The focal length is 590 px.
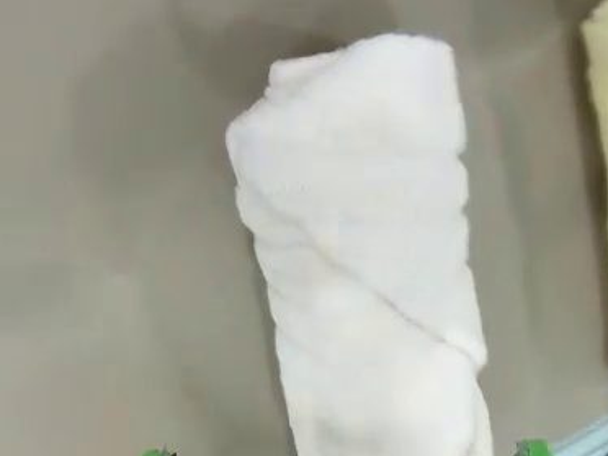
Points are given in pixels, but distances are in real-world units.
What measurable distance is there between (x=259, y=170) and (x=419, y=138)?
45mm

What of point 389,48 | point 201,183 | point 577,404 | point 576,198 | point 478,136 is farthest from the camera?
point 577,404

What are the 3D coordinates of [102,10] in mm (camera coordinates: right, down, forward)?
(-70, -76, 189)

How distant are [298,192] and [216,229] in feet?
0.223

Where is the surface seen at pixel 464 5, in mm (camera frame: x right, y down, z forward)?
(63, -90, 221)

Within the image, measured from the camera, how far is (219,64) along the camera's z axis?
204 millimetres

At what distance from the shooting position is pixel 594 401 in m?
0.299

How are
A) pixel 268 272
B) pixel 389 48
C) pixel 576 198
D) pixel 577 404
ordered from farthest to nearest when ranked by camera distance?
pixel 577 404, pixel 576 198, pixel 268 272, pixel 389 48

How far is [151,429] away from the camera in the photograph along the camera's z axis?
0.232m

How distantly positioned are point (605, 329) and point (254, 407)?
0.621 feet

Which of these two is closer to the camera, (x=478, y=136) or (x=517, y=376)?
(x=478, y=136)

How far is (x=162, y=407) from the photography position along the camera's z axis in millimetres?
231

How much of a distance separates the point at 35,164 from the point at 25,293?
0.049 meters

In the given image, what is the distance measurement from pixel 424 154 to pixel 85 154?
11.7 centimetres

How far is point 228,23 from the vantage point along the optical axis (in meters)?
0.201

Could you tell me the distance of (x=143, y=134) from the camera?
204mm

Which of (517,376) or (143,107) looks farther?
(517,376)

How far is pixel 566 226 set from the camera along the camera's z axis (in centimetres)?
26.1

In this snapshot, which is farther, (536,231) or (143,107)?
(536,231)

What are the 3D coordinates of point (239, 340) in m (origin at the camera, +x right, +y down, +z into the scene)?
(-0.026, 0.045, 0.233)

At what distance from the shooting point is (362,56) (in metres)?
0.157

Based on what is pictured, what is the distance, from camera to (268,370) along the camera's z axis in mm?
239

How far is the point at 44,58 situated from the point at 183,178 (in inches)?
2.64
